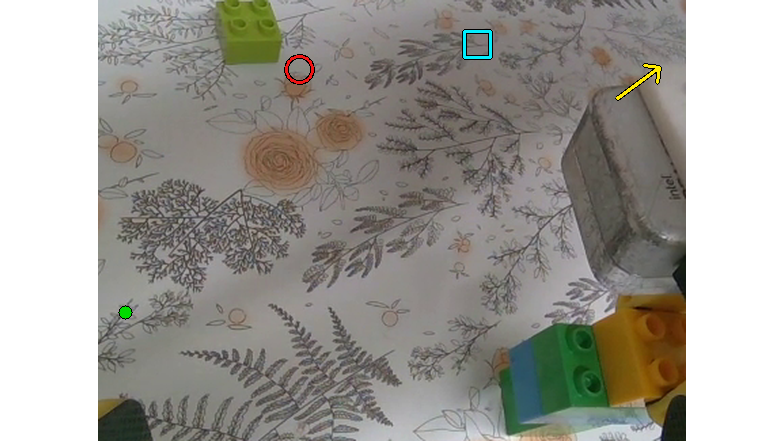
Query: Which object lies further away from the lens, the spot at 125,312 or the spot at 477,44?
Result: The spot at 477,44
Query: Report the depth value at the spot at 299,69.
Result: 325 millimeters
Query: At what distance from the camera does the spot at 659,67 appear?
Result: 110 millimeters
